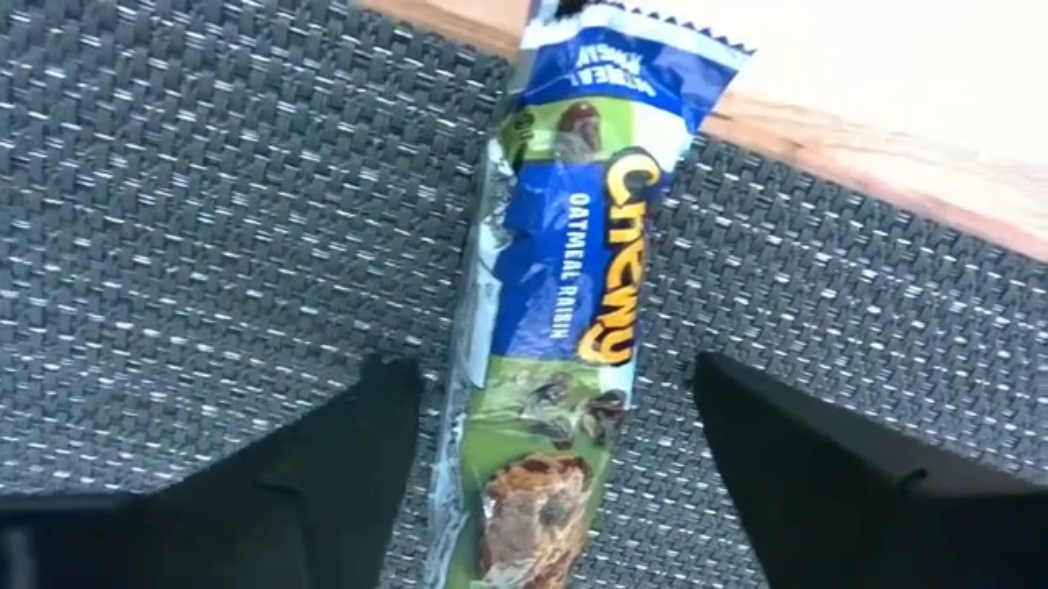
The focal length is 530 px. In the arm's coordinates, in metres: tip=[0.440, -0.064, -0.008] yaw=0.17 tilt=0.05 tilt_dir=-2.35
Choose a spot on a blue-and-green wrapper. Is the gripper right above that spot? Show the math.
Blue-and-green wrapper: at (624, 74)
Spot straight below the gripper: (572, 379)
Error right in the picture ≈ 0.004 m
Error up in the picture ≈ 0.058 m
Picture right, in the arm's axes = (cos(yaw), sin(yaw)) = (cos(0.17), sin(0.17)) = (0.986, 0.169)
Picture up, in the arm's axes = (-sin(yaw), cos(yaw)) = (-0.169, 0.986)
Move = error right × picture right + error up × picture up = 0.004 × (0.986, 0.169) + 0.058 × (-0.169, 0.986) = (-0.006, 0.058) m
Goal = tip + move = (0.440, -0.064) + (-0.006, 0.058) = (0.434, -0.006) m
Distance to move = √((-0.006)² + 0.058²) = 0.058 m
Lined up (within 0.02 m)? 0.058 ≥ 0.02, so no
